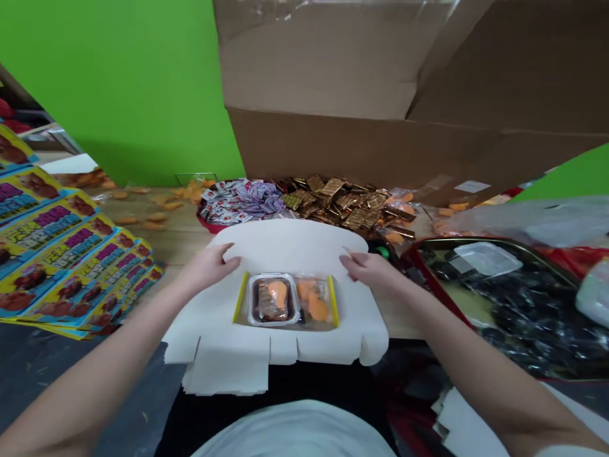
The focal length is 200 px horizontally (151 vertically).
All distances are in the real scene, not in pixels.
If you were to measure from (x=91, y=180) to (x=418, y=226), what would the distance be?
120.6 centimetres

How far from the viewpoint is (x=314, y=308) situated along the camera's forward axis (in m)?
0.399

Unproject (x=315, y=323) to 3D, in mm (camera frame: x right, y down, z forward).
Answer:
(19, 246, 392)

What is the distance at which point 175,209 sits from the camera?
65.1cm

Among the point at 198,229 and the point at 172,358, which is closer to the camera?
the point at 172,358

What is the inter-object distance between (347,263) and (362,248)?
0.041 m

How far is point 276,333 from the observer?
1.257ft

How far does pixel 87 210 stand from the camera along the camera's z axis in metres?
0.269

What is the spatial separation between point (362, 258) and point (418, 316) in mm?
121

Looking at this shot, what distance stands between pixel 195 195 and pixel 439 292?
2.533ft

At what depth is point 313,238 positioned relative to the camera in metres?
0.433

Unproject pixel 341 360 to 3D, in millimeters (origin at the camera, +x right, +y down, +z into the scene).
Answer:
(66, 321, 374)

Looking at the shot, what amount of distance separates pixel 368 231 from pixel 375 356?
41.0 cm

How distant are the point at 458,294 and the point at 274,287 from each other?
461 mm

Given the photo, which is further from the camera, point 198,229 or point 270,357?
point 198,229

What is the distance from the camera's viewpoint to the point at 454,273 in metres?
0.557

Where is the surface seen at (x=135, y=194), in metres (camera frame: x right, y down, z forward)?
(-0.629, -0.169, 0.681)

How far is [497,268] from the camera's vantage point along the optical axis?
1.824 feet

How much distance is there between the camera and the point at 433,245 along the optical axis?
1216 millimetres

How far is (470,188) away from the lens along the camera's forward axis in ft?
2.278
